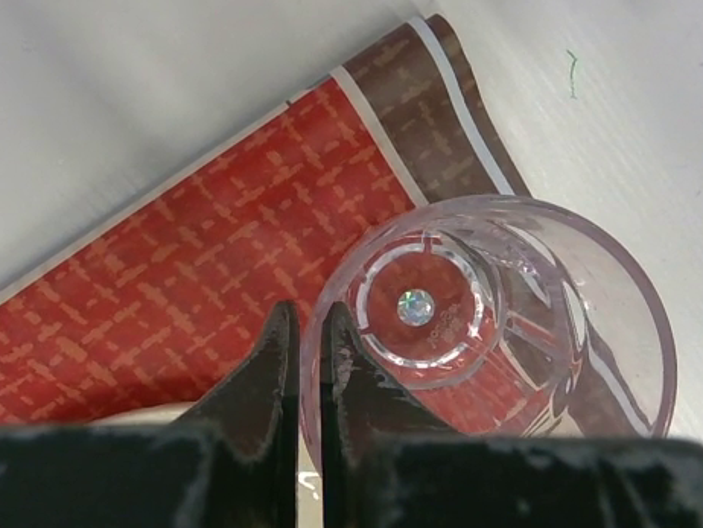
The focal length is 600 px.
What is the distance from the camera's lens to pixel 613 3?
20.5 centimetres

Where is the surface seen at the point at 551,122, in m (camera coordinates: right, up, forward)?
(0.072, 0.051, 0.214)

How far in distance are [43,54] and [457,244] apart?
15.3 cm

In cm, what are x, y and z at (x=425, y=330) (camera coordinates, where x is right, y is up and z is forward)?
(2.7, -2.5, 22.5)

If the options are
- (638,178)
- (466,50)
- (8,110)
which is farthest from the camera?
(638,178)

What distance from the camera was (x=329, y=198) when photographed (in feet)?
0.666

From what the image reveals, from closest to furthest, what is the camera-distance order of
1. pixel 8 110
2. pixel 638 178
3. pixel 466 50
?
pixel 8 110
pixel 466 50
pixel 638 178

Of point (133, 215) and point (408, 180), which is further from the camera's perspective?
point (408, 180)

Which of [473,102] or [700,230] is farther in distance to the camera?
[700,230]

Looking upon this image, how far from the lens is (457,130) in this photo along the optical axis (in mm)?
203

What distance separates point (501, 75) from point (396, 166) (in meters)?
0.049

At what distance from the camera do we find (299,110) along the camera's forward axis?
0.183 meters

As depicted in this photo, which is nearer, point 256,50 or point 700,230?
point 256,50

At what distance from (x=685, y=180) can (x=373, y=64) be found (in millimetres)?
133

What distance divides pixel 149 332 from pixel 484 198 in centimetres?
12.7

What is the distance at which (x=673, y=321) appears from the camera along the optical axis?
24.8 cm

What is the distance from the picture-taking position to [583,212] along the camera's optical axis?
22.6cm

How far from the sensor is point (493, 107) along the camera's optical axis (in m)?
0.208

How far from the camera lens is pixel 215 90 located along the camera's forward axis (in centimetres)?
19.0

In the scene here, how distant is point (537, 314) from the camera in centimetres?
23.0

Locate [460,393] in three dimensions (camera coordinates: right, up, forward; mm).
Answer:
(41, -49, 230)

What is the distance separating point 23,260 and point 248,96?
94 millimetres

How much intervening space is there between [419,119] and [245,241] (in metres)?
0.071
